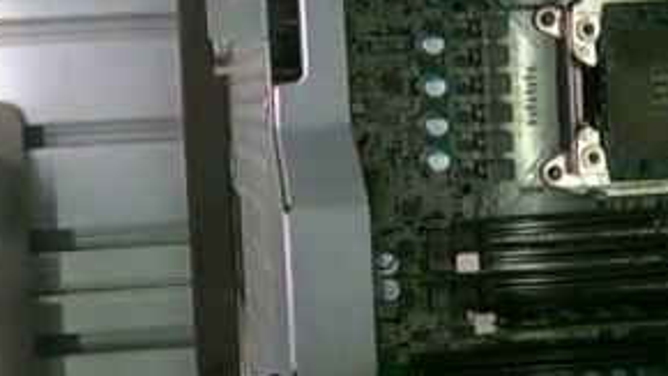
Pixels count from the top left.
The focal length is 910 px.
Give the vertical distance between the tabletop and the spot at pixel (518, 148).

Approximately 1.7 centimeters.

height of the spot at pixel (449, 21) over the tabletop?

Approximately 1.8 centimeters.

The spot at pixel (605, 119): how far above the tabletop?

Approximately 1.8 centimeters.

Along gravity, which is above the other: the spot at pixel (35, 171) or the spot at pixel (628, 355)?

The spot at pixel (628, 355).

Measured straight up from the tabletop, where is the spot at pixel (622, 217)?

Approximately 1.7 centimeters.

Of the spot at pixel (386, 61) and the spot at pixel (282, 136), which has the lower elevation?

The spot at pixel (386, 61).

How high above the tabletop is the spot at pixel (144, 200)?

Approximately 0.0 centimeters.

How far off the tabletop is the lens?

Approximately 34.3 centimeters.

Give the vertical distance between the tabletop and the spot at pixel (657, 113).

Approximately 1.8 centimeters.

